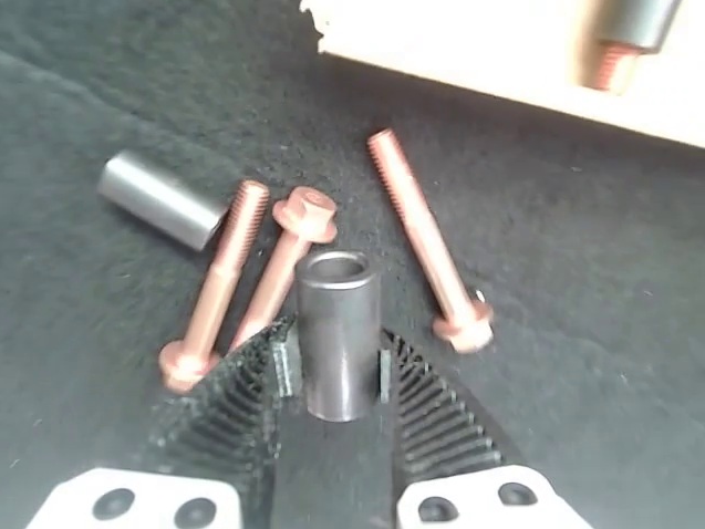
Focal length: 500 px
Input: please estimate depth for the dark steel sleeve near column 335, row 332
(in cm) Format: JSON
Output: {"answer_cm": 11.8}
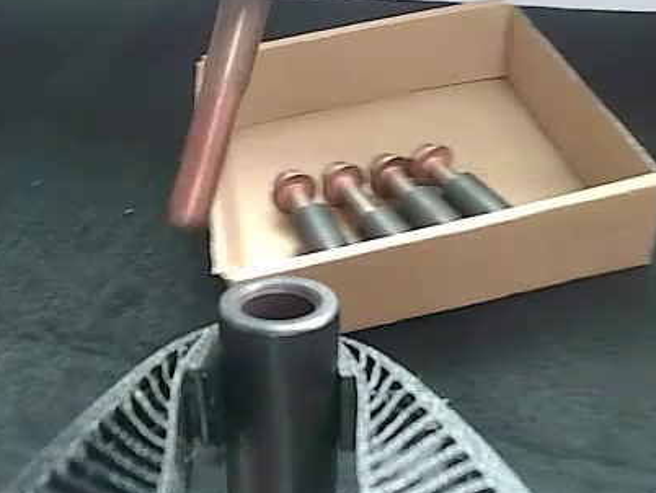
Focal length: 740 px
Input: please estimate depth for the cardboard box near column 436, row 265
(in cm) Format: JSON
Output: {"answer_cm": 26.2}
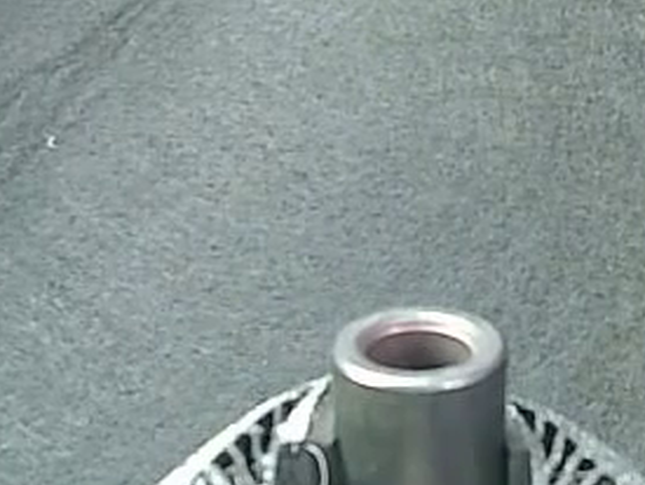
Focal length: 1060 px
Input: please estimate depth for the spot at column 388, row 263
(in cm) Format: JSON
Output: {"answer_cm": 22.3}
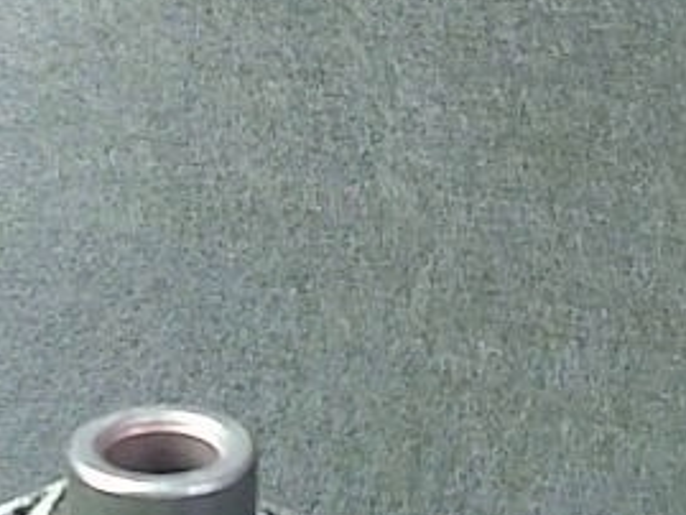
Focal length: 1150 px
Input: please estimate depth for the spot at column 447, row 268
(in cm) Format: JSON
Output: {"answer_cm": 24.0}
